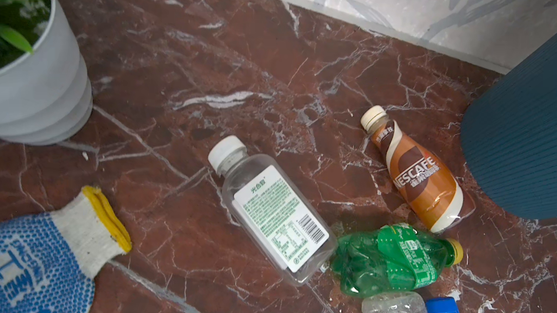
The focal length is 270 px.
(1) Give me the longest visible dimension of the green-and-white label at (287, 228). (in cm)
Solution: roughly 9.2 centimeters
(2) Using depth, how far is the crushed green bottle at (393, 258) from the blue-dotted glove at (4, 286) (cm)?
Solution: roughly 36.5 centimeters
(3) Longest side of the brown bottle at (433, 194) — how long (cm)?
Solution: roughly 16.5 centimeters
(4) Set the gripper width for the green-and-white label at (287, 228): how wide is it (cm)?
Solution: roughly 5.6 centimeters
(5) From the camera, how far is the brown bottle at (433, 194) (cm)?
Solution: roughly 30.5 centimeters
